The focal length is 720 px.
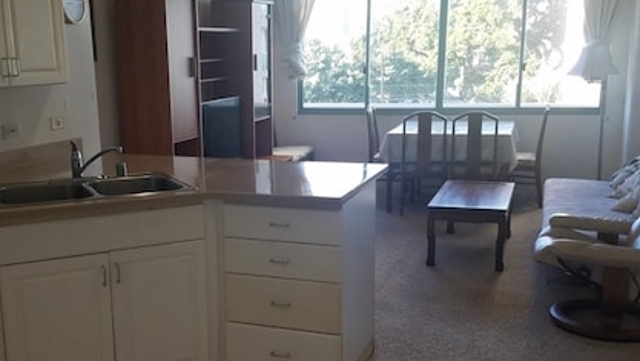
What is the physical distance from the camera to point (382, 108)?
791 centimetres

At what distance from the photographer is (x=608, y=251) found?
3656 millimetres

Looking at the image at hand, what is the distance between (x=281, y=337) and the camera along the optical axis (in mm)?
3003

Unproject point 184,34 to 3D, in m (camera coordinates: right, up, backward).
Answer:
(-1.05, 1.13, -5.55)

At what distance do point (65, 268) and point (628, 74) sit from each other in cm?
582

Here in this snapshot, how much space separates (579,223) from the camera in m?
4.05

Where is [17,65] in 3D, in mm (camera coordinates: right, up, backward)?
(-1344, 514, -3122)

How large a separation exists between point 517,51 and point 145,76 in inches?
155

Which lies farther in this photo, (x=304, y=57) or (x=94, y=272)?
(x=304, y=57)

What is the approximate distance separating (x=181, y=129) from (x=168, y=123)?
0.23 metres

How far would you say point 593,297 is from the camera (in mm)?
4234

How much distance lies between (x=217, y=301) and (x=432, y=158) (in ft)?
12.6

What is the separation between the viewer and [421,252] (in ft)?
17.3

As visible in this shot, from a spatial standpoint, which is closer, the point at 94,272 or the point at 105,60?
the point at 94,272

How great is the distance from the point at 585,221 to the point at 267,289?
1.98m

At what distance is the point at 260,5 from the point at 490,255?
3.38 metres

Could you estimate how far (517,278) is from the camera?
15.3 ft

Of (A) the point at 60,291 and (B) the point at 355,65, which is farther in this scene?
(B) the point at 355,65

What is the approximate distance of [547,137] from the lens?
24.3ft

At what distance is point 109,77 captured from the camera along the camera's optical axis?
5245 mm

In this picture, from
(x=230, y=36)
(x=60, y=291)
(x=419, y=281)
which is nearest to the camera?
(x=60, y=291)

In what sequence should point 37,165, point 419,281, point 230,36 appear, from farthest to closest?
1. point 230,36
2. point 419,281
3. point 37,165

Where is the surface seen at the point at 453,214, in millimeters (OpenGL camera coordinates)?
(895, -229, -4990)
